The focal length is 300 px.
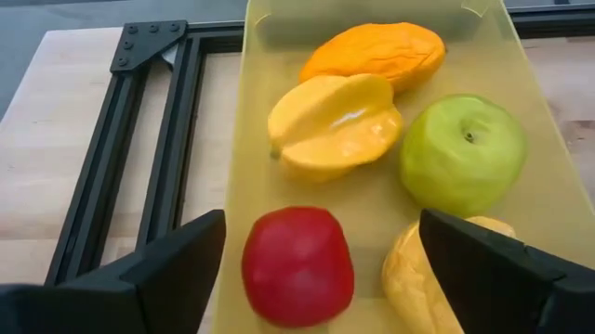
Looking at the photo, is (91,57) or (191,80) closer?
(191,80)

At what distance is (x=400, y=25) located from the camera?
9.16 inches

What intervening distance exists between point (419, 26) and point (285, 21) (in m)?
0.114

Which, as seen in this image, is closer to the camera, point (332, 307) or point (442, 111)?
point (332, 307)

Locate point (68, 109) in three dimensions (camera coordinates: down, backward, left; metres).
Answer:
(-0.056, -0.275, 0.213)

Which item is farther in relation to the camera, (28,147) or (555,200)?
(28,147)

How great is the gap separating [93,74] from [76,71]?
0.74 inches

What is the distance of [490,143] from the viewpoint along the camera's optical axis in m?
0.166

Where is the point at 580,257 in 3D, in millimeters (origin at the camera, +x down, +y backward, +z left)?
(59, -201, -190)

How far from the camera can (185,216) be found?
0.226 meters

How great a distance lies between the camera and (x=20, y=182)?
24.1 cm

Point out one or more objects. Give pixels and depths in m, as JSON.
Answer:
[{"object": "yellow fruit", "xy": [418, 278], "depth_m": 0.152}, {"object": "yellow starfruit", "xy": [335, 125], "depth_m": 0.200}, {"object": "red round fruit", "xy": [297, 264], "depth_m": 0.155}, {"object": "orange mango", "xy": [376, 51], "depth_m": 0.223}, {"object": "green apple", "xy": [462, 153], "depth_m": 0.166}]

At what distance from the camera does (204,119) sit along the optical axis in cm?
26.5

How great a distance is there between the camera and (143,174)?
0.240 m

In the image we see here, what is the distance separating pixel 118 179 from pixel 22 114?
132 millimetres

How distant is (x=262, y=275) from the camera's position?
155mm

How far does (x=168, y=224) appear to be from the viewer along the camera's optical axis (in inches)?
8.43

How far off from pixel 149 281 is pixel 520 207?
0.248 metres
